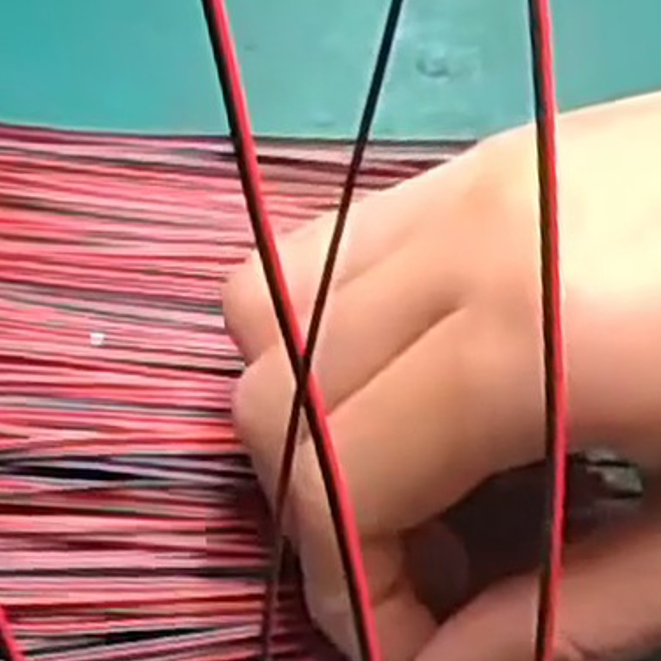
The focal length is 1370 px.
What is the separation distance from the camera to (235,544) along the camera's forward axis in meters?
0.213

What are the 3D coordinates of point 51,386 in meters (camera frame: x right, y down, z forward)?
(-0.046, 0.009, 0.221)

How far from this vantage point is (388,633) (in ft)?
0.642

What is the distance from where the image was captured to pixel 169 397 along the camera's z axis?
22.3cm

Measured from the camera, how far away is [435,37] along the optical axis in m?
0.328

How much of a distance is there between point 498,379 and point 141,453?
0.072 metres

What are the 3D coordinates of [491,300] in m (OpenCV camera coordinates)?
(0.020, -0.003, 0.172)

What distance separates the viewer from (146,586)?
20.7 cm

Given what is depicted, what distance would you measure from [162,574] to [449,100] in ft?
0.497

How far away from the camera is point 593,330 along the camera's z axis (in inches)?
6.41

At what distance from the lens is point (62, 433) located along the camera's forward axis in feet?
0.709

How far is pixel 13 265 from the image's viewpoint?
0.782 feet

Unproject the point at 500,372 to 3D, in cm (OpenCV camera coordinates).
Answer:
(2.0, 0.5, 16.7)

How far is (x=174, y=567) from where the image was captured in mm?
210
